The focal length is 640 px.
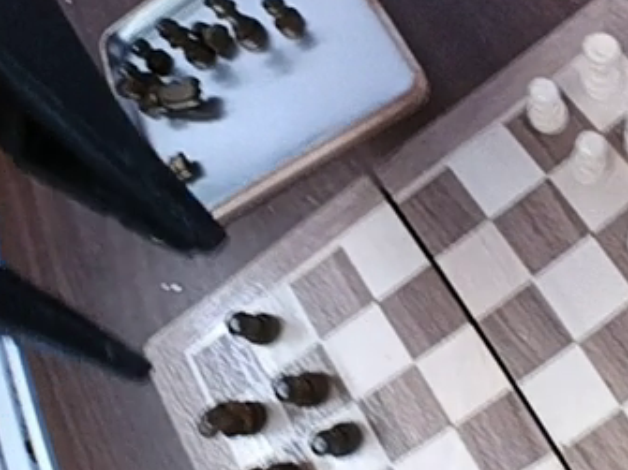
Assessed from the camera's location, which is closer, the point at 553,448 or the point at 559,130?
the point at 553,448

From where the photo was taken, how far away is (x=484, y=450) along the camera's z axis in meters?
0.231

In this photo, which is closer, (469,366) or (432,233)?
(469,366)

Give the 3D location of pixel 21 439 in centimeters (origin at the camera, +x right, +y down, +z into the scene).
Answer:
(-18.4, 13.0, 36.0)

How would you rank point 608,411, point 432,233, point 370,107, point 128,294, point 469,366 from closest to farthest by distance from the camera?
point 608,411
point 469,366
point 432,233
point 370,107
point 128,294

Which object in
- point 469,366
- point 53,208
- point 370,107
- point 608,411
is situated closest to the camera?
point 608,411

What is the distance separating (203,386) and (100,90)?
0.195 meters

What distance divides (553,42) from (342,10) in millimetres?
128

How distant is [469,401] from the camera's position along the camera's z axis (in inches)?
9.38

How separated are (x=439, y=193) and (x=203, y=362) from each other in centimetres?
13.3

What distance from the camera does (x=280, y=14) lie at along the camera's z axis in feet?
1.106

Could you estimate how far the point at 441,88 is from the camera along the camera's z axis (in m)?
0.306

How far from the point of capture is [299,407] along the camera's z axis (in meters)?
0.262

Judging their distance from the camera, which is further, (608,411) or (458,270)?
(458,270)

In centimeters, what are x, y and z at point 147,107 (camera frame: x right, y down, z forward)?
(-10.0, -7.7, 37.0)

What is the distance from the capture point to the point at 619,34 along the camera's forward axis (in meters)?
0.249

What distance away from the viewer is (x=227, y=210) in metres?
0.334

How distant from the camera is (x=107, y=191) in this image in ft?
0.484

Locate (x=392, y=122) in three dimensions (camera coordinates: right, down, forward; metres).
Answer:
(0.039, -0.056, 0.313)

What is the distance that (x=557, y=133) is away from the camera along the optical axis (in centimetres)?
25.1

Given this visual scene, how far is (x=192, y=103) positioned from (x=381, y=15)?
0.120 metres

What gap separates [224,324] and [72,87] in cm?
18.8

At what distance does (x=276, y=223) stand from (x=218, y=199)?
0.039 m
